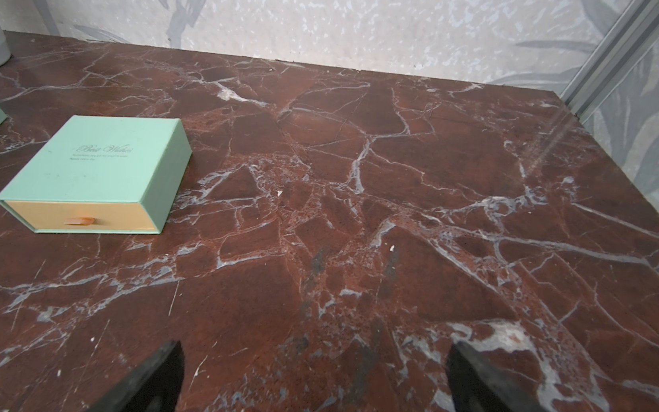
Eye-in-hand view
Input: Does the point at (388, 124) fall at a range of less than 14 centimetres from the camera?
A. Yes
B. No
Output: B
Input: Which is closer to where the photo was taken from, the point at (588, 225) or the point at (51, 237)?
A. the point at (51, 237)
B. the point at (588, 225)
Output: A
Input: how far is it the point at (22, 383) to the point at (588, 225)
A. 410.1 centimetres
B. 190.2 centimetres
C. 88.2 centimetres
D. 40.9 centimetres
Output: D
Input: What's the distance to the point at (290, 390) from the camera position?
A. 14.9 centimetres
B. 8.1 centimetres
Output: A
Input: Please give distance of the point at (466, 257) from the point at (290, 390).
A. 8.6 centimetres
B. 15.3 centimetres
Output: B
